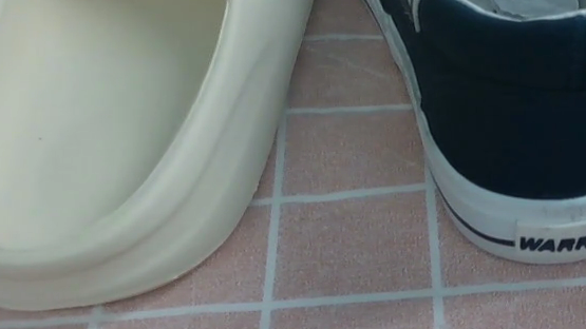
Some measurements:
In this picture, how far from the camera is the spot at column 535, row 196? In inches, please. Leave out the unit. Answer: 9.4
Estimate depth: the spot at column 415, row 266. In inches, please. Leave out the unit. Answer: 10.5
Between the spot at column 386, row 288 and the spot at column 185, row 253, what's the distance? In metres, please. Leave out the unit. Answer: 0.057
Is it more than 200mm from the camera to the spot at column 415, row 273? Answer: yes
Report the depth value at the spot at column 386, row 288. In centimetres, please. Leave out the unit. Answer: 26.4
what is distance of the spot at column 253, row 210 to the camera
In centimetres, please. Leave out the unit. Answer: 29.7
